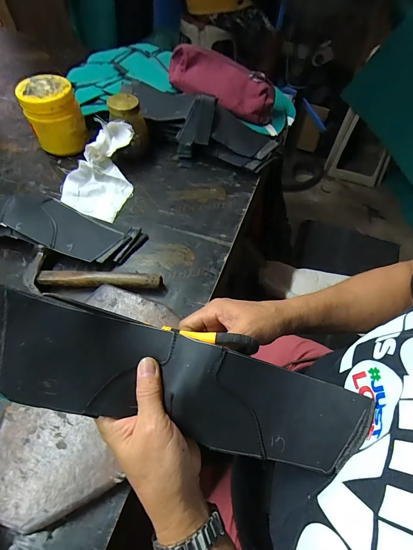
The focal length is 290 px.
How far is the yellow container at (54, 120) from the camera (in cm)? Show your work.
Edge pixels: (36, 75), (71, 156)
True span ≈ 16.5 cm
Apparent span = √((71 - 36)² + (156 - 75)²) = 88 px
Distance = focal length × true span / apparent span = 290 × 16.5 / 88 = 54.4 cm
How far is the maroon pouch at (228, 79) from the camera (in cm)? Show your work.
Edge pixels: (171, 59), (273, 105)
True span ≈ 23.8 cm
Apparent span = √((273 - 171)² + (105 - 59)²) = 112 px
Distance = focal length × true span / apparent span = 290 × 23.8 / 112 = 61.6 cm
